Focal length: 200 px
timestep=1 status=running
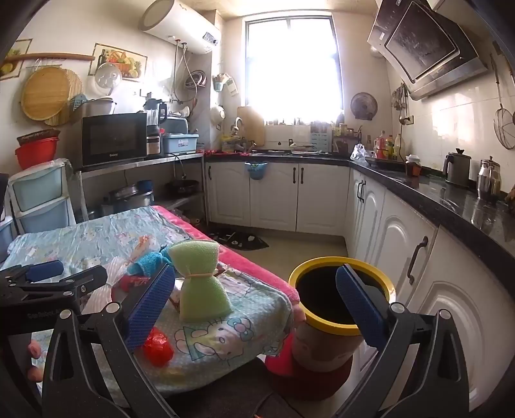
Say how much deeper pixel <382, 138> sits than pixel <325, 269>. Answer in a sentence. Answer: Along the viewing axis, pixel <382, 138> lies beyond pixel <325, 269> by 2.8 ft.
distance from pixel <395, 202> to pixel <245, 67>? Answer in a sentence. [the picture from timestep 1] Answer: A string stretched from pixel <395, 202> to pixel <245, 67> would measure 7.5 ft.
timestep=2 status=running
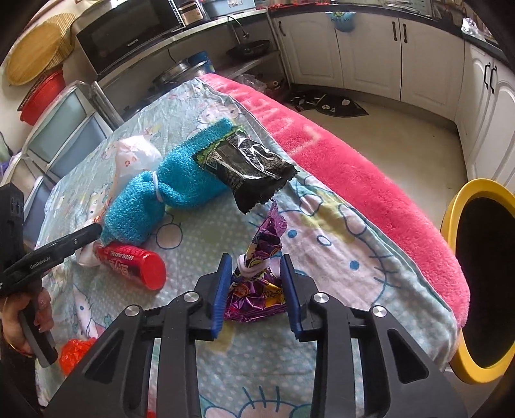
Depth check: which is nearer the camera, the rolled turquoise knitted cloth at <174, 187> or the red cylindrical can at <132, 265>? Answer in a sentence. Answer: In the depth comparison of the rolled turquoise knitted cloth at <174, 187> and the red cylindrical can at <132, 265>, the closer one is the red cylindrical can.
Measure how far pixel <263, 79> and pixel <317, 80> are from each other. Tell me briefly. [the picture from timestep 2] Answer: The Euclidean distance from pixel <263, 79> to pixel <317, 80> measures 1.3 ft.
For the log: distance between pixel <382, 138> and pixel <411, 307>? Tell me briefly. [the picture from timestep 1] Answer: distance from pixel <382, 138> to pixel <411, 307> is roughly 5.0 ft
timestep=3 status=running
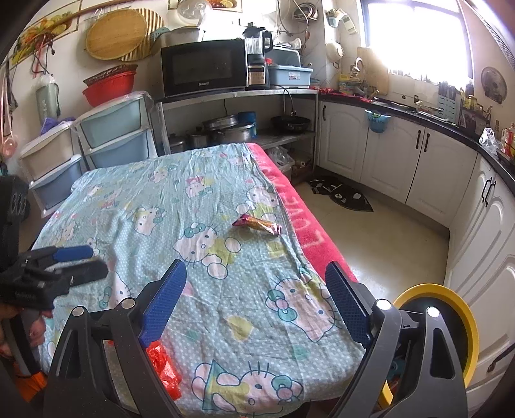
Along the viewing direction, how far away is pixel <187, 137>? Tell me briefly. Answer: In camera coordinates, pixel <187, 137> has a depth of 3.7 ft.
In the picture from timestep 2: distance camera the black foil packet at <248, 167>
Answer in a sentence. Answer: Seen from the camera, the black foil packet at <248, 167> lies at a depth of 0.5 ft.
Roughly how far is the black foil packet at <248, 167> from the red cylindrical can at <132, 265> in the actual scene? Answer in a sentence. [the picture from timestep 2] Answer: The Euclidean distance from the black foil packet at <248, 167> to the red cylindrical can at <132, 265> measures 0.4 ft.
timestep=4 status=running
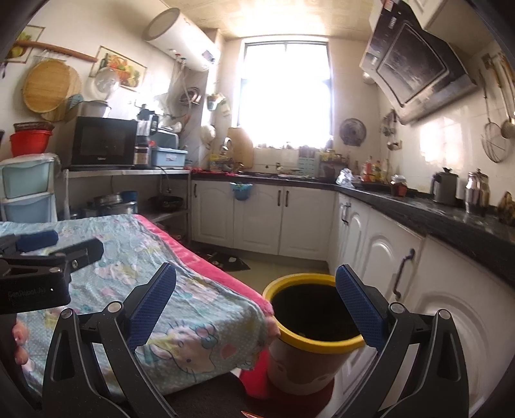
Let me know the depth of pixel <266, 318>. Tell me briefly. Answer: Pixel <266, 318> sits 1.0 ft from the camera.
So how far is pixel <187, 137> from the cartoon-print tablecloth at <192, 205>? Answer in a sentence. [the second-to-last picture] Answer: Measured in 3D, the distance from pixel <187, 137> to the cartoon-print tablecloth at <192, 205> is 2.9 ft.
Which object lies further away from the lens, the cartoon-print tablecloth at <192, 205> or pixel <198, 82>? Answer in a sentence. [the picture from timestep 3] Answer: Depth comparison of the cartoon-print tablecloth at <192, 205> and pixel <198, 82>: the farther is pixel <198, 82>.
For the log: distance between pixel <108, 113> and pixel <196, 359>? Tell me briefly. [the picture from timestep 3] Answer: Pixel <108, 113> and pixel <196, 359> sit about 3.0 ft from each other.
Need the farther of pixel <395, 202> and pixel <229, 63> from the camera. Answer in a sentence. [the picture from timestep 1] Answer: Between pixel <229, 63> and pixel <395, 202>, the one that lies farther from the camera is pixel <229, 63>.
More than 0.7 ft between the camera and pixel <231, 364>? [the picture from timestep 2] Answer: No.
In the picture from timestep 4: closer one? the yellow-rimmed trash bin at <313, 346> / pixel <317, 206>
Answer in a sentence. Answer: Between pixel <317, 206> and the yellow-rimmed trash bin at <313, 346>, the nearer to the camera turns out to be the yellow-rimmed trash bin at <313, 346>.
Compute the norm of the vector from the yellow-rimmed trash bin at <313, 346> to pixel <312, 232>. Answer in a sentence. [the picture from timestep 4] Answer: Measured in 3D, the distance from the yellow-rimmed trash bin at <313, 346> to pixel <312, 232> is 4.5 ft.
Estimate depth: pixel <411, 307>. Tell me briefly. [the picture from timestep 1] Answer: The distance between the lens and pixel <411, 307> is 1.0 ft.
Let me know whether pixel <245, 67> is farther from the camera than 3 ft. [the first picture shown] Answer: Yes.
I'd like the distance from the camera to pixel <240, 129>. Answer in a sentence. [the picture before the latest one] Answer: The estimated depth of pixel <240, 129> from the camera is 3.4 ft.
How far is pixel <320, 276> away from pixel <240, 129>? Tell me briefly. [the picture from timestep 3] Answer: Between pixel <320, 276> and pixel <240, 129>, the distance is 3.2 ft.
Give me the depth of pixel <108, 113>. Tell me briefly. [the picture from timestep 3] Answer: The camera sees pixel <108, 113> at a depth of 1.9 ft.
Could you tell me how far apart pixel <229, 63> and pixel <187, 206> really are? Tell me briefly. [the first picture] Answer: The 3D distance between pixel <229, 63> and pixel <187, 206> comes to 5.9 ft.
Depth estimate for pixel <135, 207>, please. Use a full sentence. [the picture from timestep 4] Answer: The distance from the camera to pixel <135, 207> comes out to 4.1 ft.
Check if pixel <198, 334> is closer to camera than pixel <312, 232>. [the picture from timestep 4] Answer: Yes.
